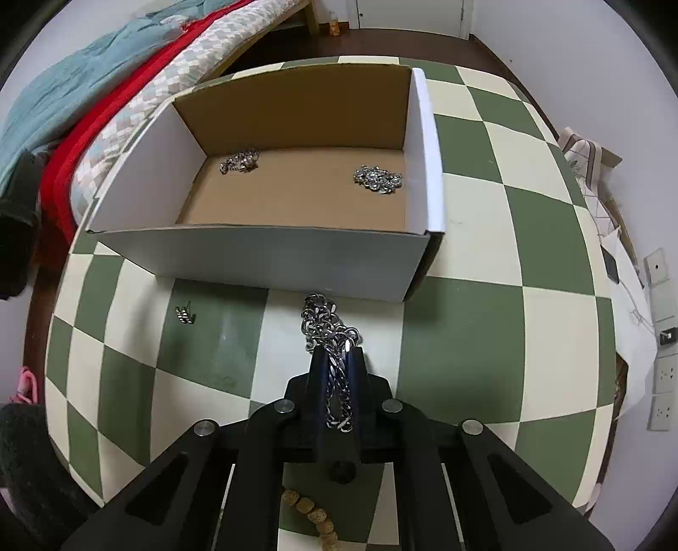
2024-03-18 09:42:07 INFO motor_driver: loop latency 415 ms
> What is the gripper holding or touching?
The gripper has a silver metal chain at its fingertips.
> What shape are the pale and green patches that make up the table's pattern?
They are squares.
> what depth is the checkered tabletop located at (x=466, y=331) at
Report lengths in m. Answer in a sentence.
The depth at the checkered tabletop located at (x=466, y=331) is 0.125 m.
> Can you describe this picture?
A black gripper is at a silver chain on a green and cream checkered table, beside an open white box with two small piles of silver chain inside, with a bed in the background.
> Between the spot at (x=502, y=264) and the cardboard box located at (x=263, y=254), which is further from where the shot was taken? Answer in a sentence.
Of the pair the cardboard box located at (x=263, y=254) and the spot at (x=502, y=264), the one farther out is the spot at (x=502, y=264).
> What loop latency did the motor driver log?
The motor driver logged a loop latency of 415 ms.
